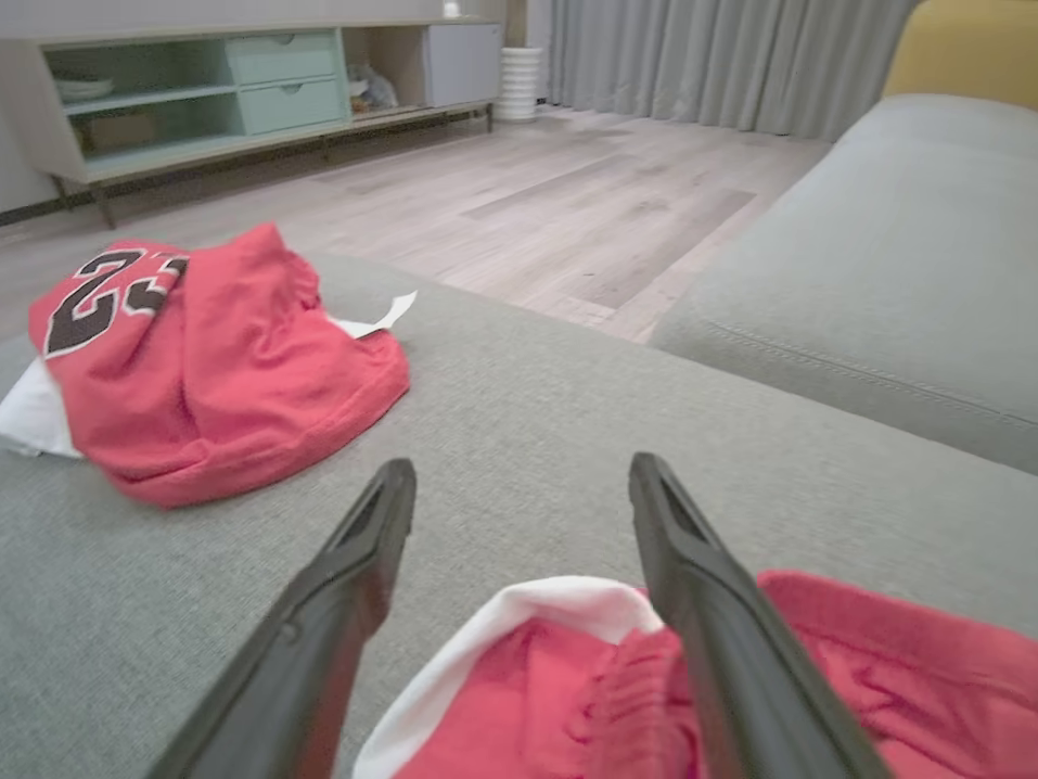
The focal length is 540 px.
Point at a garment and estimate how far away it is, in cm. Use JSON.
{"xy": [222, 386], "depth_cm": 25.4}
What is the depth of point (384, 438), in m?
0.264
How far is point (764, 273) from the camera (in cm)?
51.1
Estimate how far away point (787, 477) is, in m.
0.249
